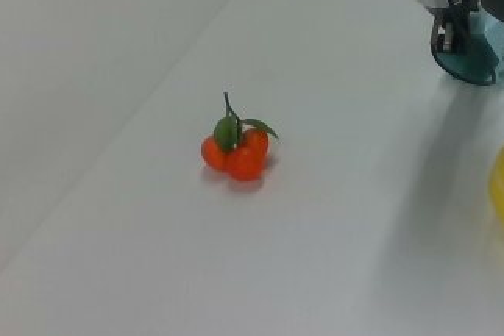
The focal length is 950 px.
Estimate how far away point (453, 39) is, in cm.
114.3
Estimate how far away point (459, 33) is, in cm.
118.7
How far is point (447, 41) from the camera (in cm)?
113.3
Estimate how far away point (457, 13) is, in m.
1.098
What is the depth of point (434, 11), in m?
1.099
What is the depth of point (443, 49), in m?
1.135
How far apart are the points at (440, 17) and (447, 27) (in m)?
0.024
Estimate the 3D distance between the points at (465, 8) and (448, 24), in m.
0.042
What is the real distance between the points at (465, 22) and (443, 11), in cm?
7.2
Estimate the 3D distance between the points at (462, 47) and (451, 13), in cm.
8.2
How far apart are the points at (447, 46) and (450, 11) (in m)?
0.057
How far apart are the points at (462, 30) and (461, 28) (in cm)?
0.3
